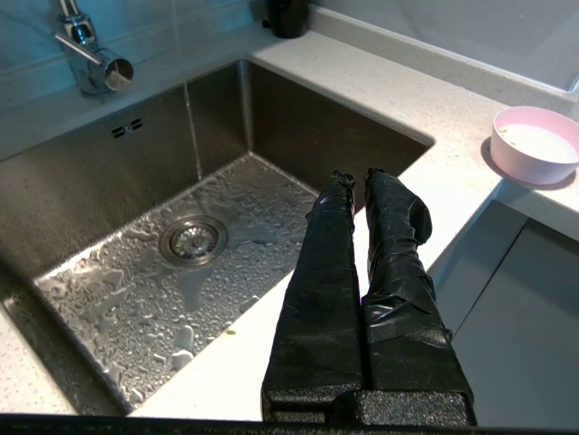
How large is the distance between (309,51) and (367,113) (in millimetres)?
207

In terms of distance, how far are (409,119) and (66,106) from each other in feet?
1.632

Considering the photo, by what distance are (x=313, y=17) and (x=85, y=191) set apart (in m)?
0.521

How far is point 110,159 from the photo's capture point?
622 mm

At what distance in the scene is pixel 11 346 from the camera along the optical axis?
32.7 centimetres

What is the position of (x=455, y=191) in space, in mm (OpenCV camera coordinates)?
(198, -31, 456)

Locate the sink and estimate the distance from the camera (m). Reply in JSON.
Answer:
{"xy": [76, 199], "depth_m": 0.609}

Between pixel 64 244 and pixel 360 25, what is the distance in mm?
622

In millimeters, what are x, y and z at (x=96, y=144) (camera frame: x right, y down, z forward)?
(-282, -107, 594)

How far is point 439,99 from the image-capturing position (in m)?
0.606

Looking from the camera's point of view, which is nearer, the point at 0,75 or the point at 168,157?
the point at 0,75

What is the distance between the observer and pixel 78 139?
1.876 feet

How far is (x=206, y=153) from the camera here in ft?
2.494

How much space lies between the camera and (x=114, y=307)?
1.958 ft

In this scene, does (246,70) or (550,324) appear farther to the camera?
(246,70)

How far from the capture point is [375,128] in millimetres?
594

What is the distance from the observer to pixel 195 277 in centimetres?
63.7
